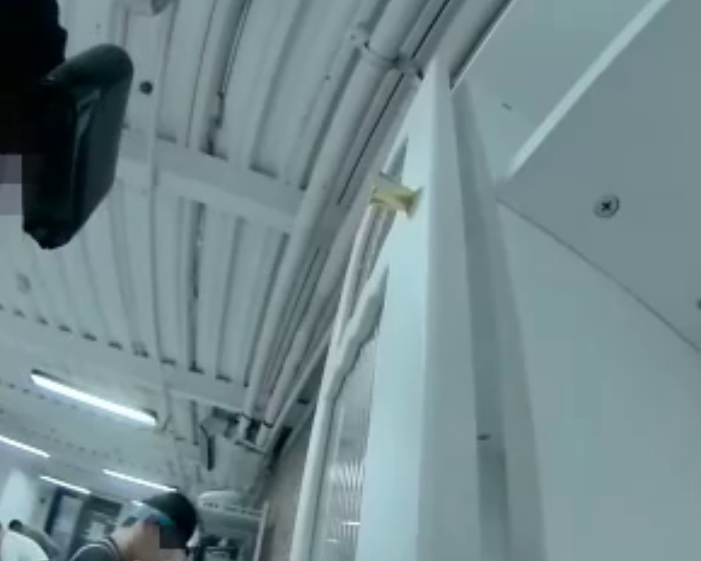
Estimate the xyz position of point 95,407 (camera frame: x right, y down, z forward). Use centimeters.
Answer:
(-238.0, 100.3, 297.4)

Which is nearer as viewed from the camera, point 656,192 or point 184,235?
point 656,192

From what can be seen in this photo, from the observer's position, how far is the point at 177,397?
3.28 m

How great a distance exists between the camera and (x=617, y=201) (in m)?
0.19

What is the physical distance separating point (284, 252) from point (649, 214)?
6.465ft

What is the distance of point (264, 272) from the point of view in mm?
2197

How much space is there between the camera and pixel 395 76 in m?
1.09

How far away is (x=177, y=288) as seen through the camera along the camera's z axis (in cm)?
238.8

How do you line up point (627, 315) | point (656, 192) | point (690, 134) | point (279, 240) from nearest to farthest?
point (690, 134), point (656, 192), point (627, 315), point (279, 240)

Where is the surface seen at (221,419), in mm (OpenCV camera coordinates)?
(-1346, 1332, 3483)

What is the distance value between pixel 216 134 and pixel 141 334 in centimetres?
184.6

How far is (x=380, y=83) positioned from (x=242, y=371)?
250.5 centimetres

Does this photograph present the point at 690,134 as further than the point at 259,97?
No

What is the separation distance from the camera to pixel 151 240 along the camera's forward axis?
2138 millimetres

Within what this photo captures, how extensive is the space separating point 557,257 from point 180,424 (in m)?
4.17

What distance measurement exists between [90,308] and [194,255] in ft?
3.96

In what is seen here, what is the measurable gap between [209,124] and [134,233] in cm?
87.5

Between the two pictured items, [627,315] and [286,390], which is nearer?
[627,315]

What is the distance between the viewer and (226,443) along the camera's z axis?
3325mm

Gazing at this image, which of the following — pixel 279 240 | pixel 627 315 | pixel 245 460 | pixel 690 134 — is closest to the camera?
pixel 690 134

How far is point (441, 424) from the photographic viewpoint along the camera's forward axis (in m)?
0.10

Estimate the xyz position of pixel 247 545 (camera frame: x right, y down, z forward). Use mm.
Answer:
(-944, 2097, 2495)

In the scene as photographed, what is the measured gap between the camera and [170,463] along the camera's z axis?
368.7 centimetres
